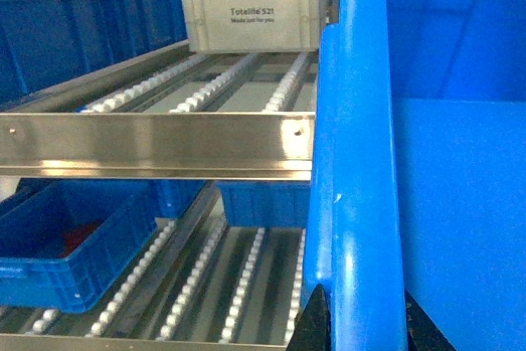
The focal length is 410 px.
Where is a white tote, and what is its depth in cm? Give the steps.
Pixel: (251, 5)
Edges: (183, 7), (326, 6)
Apparent size = √((326 − 183)² + (7 − 6)²) = 143 px
True size ≈ 40.6 cm
Depth = focal length × true size / apparent size = 410 × 40.6 / 143 = 116.4 cm
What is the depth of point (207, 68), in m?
1.121
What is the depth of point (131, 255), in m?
1.179
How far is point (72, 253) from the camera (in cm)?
93.5
